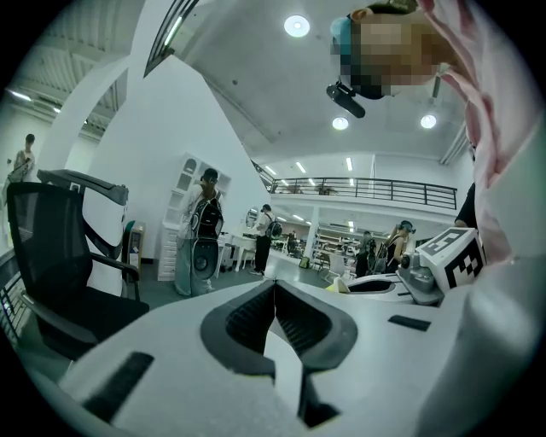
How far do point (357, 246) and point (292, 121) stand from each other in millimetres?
5659

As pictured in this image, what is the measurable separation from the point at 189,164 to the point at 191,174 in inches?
6.65

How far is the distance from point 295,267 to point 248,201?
273.3 cm

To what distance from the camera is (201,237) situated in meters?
1.254

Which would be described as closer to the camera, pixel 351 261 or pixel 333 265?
pixel 333 265

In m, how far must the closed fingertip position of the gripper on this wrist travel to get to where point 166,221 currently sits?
2.192

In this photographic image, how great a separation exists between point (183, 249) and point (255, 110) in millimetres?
6189

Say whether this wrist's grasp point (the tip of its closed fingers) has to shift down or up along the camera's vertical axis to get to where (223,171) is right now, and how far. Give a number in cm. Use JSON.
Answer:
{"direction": "up", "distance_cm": 92.9}

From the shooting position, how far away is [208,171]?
1379mm

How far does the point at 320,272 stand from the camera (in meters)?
3.886

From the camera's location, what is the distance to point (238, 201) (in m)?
2.846

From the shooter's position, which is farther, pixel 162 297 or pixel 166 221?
pixel 166 221

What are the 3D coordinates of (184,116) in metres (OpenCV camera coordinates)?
(-1.493, -1.720, 1.590)

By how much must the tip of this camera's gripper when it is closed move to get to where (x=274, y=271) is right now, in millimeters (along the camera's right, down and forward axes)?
(30, 1386, 3161)

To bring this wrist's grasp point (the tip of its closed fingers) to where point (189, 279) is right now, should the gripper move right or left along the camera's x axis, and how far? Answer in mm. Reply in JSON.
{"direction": "left", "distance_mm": 996}

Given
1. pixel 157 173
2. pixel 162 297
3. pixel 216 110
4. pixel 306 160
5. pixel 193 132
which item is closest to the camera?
pixel 162 297

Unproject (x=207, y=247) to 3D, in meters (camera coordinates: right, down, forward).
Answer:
(-0.728, 0.329, 1.335)

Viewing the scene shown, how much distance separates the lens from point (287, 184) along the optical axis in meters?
6.212

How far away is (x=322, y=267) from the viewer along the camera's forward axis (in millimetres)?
4196

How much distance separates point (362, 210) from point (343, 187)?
1425 mm

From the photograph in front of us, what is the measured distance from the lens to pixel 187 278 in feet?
4.216

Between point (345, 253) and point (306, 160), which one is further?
point (306, 160)

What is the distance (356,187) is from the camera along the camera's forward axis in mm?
4246

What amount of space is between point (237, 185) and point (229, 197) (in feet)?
1.152

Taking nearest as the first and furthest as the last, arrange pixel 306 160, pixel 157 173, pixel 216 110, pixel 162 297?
pixel 162 297
pixel 157 173
pixel 216 110
pixel 306 160

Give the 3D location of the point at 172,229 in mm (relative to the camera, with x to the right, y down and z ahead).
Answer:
(-1276, 146, 1401)

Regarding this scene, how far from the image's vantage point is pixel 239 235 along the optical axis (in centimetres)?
275.4
